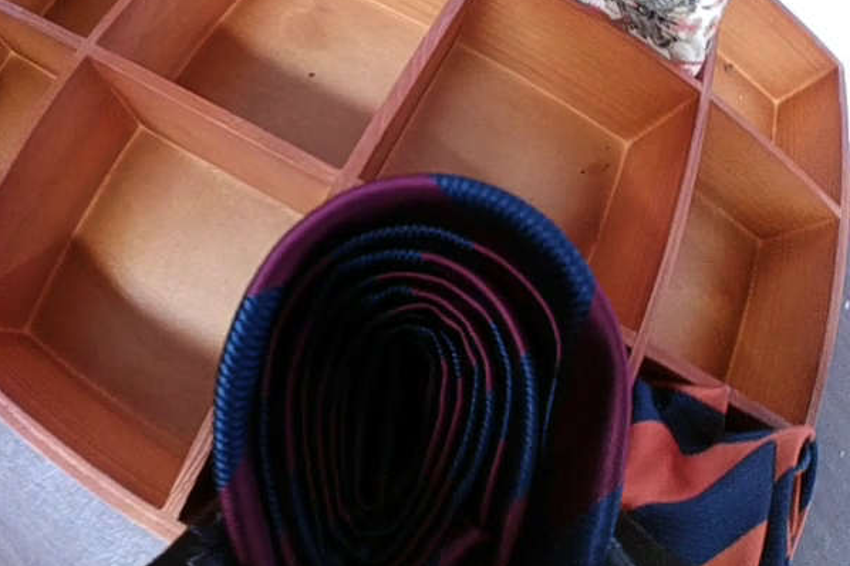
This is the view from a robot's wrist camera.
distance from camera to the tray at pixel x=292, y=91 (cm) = 15.9
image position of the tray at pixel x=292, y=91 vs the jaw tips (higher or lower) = higher
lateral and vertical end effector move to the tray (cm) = left 3.9; up 7.1
